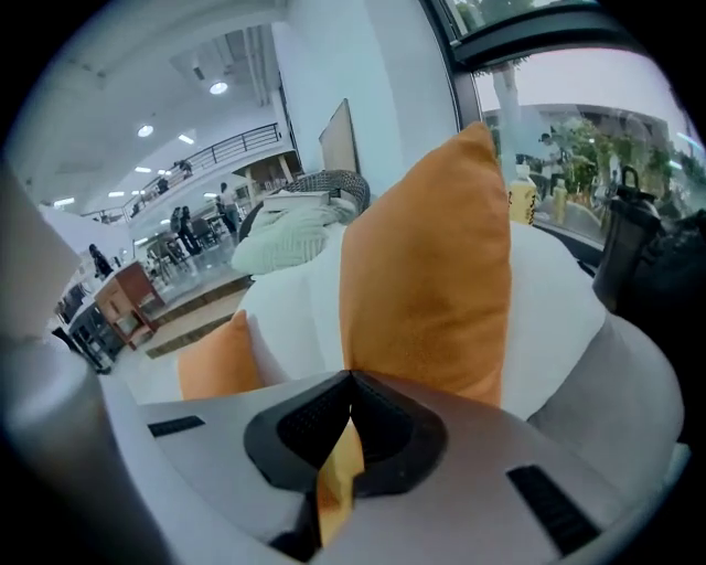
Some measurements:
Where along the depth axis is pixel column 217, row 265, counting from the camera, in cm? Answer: 150.7 centimetres
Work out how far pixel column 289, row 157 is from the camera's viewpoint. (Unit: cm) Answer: 127.4 centimetres
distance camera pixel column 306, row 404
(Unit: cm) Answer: 6.3 centimetres
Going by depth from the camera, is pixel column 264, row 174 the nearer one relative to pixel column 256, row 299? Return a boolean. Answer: False
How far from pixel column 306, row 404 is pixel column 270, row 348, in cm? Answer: 26.0 centimetres
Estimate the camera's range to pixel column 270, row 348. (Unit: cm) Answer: 28.1 centimetres
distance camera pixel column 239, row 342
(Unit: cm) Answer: 24.7 centimetres
